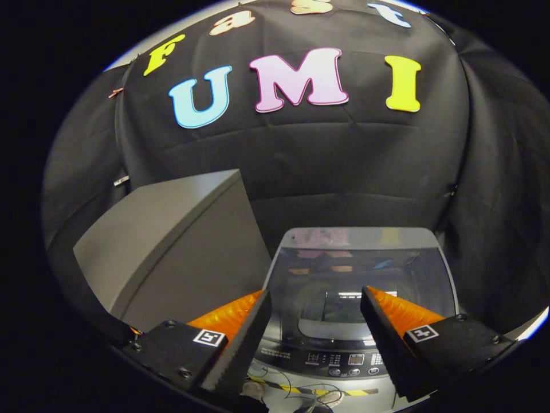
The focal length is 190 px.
ok so pixel [472, 257] and the grey cabinet seen at [173, 247], which one is further away from the camera in this shot
Tell me briefly. Probably pixel [472, 257].
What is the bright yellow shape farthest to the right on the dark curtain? A letter I
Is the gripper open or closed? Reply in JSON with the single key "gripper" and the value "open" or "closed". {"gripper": "open"}
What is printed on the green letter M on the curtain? The letter M is pink, not green.
